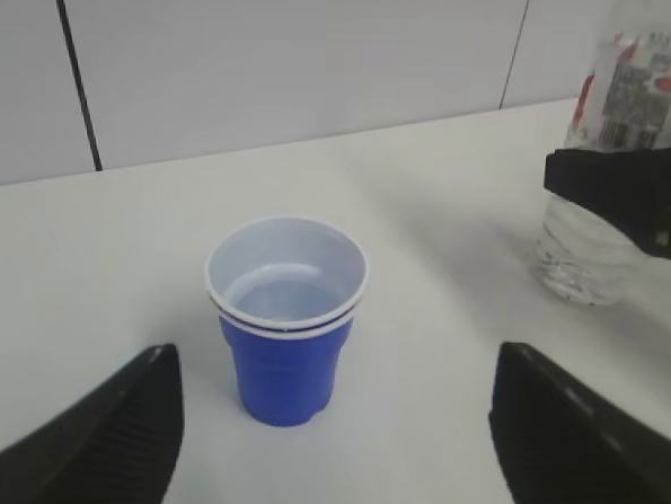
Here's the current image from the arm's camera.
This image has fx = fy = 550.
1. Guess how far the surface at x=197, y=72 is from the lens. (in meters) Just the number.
0.43
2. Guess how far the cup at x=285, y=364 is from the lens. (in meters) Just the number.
0.24
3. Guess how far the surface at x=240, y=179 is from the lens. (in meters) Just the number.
0.45
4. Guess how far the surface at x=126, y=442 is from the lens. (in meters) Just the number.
0.09
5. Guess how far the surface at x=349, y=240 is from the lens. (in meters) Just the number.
0.26
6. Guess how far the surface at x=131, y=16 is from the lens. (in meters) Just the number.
0.39
